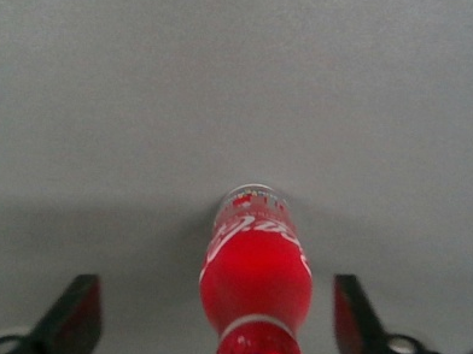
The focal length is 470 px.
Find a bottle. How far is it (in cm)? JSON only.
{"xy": [255, 276], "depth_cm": 18.8}
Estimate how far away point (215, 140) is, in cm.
31.6
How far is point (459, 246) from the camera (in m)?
0.321
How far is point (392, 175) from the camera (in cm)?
31.8
